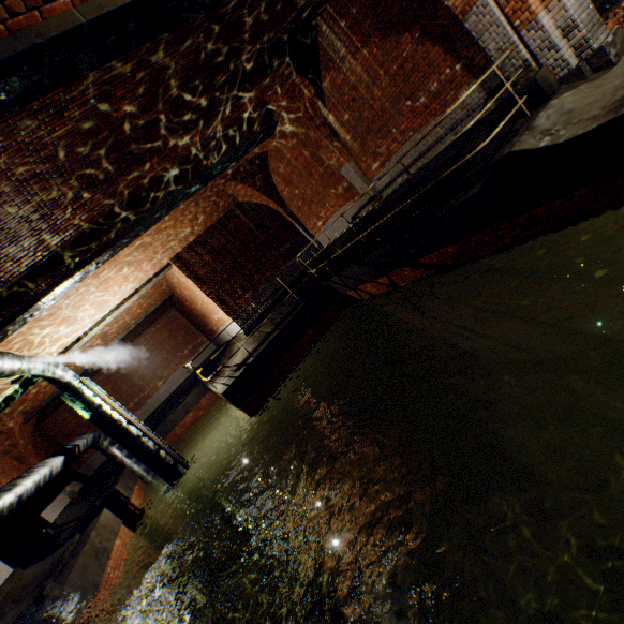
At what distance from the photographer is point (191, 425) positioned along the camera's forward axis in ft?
62.8

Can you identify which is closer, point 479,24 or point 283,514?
point 479,24

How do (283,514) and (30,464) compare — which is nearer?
(283,514)

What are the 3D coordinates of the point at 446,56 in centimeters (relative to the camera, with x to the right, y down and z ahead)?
(267, -506, 683)

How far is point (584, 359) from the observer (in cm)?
696

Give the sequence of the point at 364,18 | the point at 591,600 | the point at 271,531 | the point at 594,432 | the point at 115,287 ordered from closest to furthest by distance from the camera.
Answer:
the point at 591,600 → the point at 594,432 → the point at 364,18 → the point at 115,287 → the point at 271,531

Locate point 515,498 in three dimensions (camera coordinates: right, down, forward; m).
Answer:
(4.18, 3.83, 6.93)

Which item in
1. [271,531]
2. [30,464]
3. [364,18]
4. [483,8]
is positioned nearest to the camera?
[483,8]

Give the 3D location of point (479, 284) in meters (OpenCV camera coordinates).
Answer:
(3.67, -0.60, 7.46)

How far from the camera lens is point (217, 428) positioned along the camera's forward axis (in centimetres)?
1961

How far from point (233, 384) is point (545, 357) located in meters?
8.36

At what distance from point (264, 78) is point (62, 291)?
644 cm

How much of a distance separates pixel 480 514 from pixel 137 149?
10.1m

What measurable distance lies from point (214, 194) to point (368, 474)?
1047 cm

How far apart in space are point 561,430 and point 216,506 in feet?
35.3

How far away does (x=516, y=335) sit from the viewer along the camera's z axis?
7836 mm

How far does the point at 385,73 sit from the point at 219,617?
48.8 ft

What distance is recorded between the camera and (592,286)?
5.81m

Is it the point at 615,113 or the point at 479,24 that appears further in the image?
the point at 479,24

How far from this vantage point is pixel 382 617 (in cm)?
724

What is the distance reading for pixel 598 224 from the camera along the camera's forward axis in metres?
5.06

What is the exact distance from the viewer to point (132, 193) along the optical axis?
7192 mm

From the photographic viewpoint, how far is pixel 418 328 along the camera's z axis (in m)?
10.3
